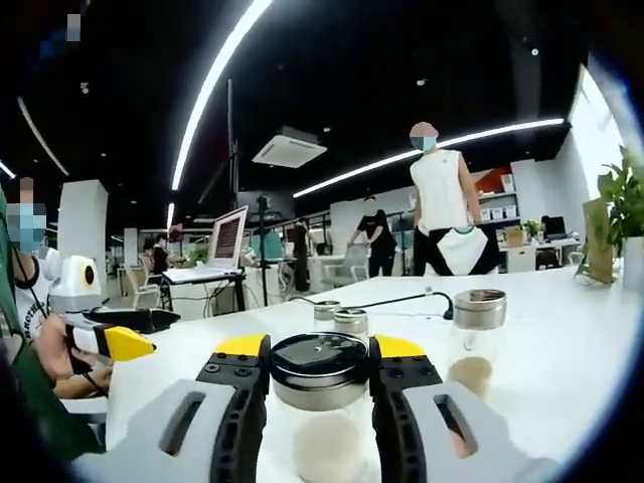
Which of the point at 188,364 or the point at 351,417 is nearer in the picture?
the point at 351,417

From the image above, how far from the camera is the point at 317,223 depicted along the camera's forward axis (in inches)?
242.15

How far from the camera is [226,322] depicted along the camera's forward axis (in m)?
0.498

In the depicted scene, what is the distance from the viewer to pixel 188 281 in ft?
1.906

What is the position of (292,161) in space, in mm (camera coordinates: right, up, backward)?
(-483, 1398, -3537)

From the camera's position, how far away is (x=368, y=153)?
382.8 cm

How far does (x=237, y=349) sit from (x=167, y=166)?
4441 mm

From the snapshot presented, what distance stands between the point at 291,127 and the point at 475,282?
2.962 metres

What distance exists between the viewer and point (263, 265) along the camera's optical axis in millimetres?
1913

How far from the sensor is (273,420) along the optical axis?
0.526 feet

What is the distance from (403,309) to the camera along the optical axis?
525 mm

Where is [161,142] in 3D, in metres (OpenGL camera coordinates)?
(-2.464, 1.537, -2.360)

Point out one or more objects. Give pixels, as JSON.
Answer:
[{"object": "clear metal-capped seasoning bottle", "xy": [320, 368]}]

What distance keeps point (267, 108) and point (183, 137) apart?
1.176 m

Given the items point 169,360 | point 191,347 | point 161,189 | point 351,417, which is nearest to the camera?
point 351,417

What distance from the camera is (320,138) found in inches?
125.49

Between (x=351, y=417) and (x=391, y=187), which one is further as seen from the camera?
(x=391, y=187)

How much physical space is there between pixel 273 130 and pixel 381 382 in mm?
3192
